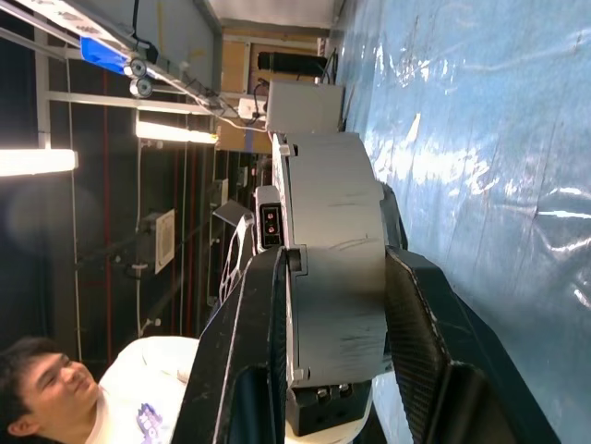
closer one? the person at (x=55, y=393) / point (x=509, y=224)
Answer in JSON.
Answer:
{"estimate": "point (x=509, y=224)"}
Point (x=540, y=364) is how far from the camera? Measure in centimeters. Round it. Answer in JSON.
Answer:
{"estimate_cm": 13}
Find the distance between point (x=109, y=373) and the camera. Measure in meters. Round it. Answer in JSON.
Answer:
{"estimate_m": 0.99}
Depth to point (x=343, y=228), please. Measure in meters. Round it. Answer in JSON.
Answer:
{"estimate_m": 0.09}
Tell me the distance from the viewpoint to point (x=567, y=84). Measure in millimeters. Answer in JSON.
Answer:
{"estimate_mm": 129}
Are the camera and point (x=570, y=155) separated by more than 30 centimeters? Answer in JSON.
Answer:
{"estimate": false}
